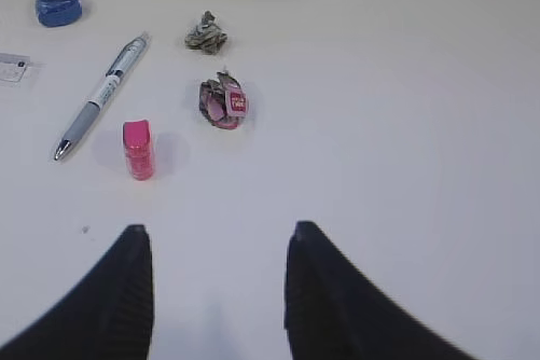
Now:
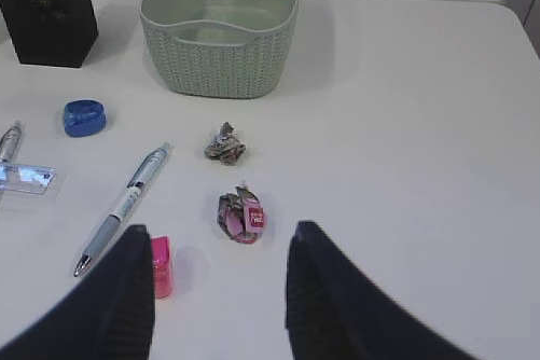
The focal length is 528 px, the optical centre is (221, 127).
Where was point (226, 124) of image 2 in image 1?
[208, 13]
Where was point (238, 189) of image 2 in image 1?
[219, 74]
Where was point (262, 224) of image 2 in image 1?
[244, 109]
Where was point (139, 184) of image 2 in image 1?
[118, 73]
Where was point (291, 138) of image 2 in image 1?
[274, 28]
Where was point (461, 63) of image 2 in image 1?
out of view
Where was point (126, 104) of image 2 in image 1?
out of view
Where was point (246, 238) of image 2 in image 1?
[227, 123]
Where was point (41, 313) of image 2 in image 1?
[22, 193]
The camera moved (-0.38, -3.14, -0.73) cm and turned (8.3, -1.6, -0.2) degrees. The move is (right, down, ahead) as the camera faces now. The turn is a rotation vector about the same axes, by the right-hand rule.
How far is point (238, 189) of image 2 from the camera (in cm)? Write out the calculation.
Match in image 1: (219, 74)
Lens distortion: small
Without the rotation = (219, 74) rotated by (-8.3, 1.6, 0.2) degrees = (234, 151)
Parallax in y = 151 - 189 = -38 px
Pixels from centre = 151 - 127 = 24 px
Depth = (focal length · move down - pixels from centre · move ahead) / parallax = (528 · (-3.14) - 24 · (-0.73)) / (-38) = (-1657.92 - (-17.52)) / (-38) = -1640.4 / (-38) = 43.2 cm
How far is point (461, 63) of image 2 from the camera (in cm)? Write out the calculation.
Match in image 1: out of view, so can't triangulate
Depth by eye ≈ 58.7 cm
